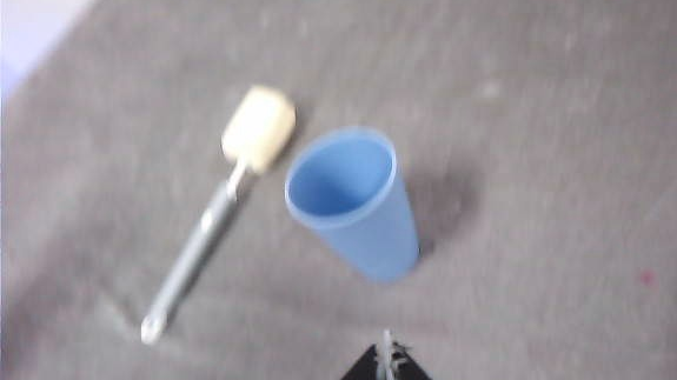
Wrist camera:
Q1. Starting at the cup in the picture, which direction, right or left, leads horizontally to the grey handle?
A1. left

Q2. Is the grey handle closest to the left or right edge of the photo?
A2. left

